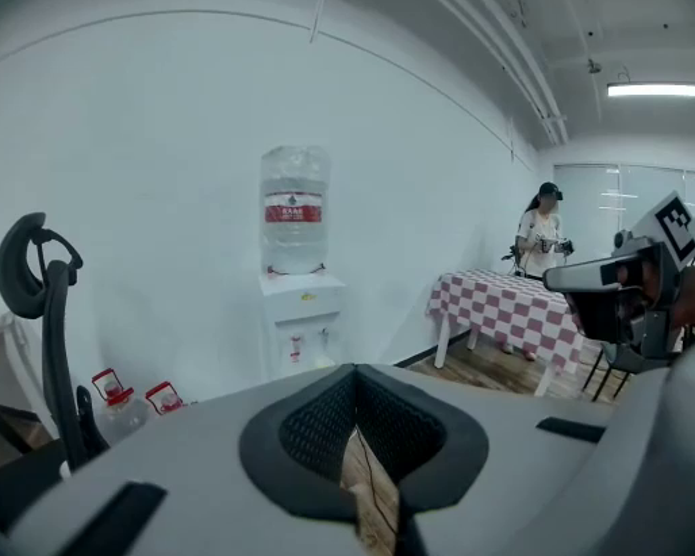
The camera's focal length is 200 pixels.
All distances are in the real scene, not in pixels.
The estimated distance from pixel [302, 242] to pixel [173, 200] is 50.2cm.
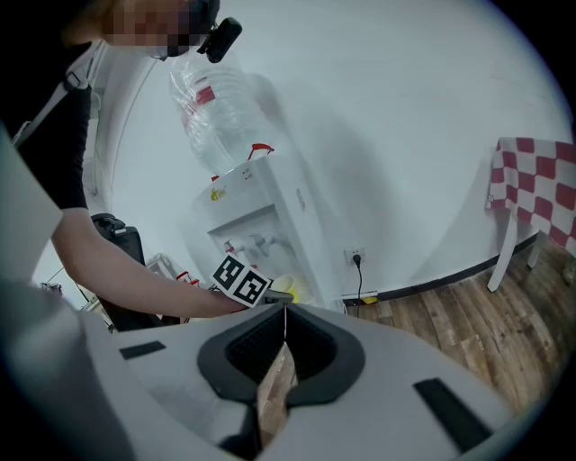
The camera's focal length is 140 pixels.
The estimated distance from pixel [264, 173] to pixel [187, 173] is 65.9cm.
